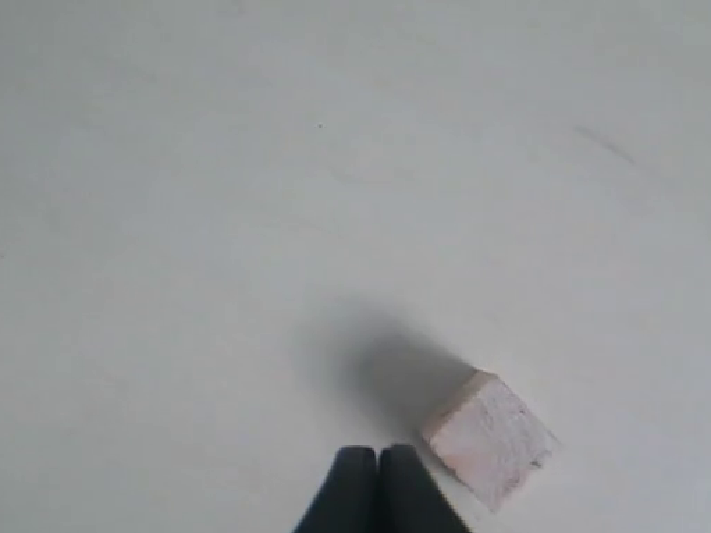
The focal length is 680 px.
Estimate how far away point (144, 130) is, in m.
0.309
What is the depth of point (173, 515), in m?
0.306
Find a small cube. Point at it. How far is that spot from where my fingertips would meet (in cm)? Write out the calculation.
Where the fingertips would meet: at (378, 501), depth ≈ 12.0 cm
Small cube: at (490, 439), depth ≈ 26.9 cm
Forward = object depth − fingertip depth = 26.9 − 12.0 = 14.9 cm
Right of the fingertips ≈ 4.6 cm
Down from the fingertips ≈ 1.7 cm
Straight-line distance = √(forward² + right² + down²) = √(14.9² + 4.6² + 1.7²) = 15.7 cm
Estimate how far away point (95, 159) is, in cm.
30.9
